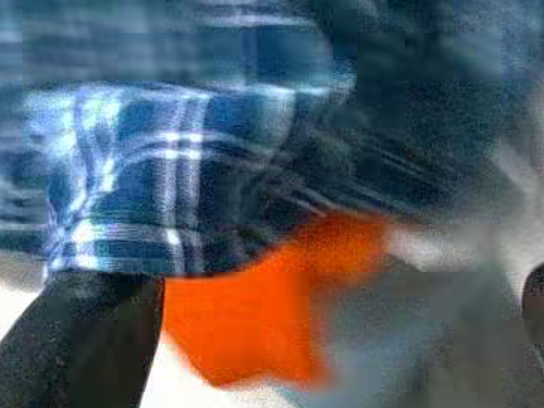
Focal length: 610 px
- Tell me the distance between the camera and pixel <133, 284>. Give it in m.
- 0.081 m.
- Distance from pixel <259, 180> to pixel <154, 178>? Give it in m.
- 0.018 m.
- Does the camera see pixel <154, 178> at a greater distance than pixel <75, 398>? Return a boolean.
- True
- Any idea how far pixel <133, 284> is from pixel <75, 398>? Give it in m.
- 0.019 m.
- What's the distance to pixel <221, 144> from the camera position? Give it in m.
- 0.092 m.
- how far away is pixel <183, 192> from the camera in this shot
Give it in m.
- 0.088 m.
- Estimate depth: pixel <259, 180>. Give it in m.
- 0.099 m.
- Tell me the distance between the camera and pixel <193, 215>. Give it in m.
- 0.089 m.
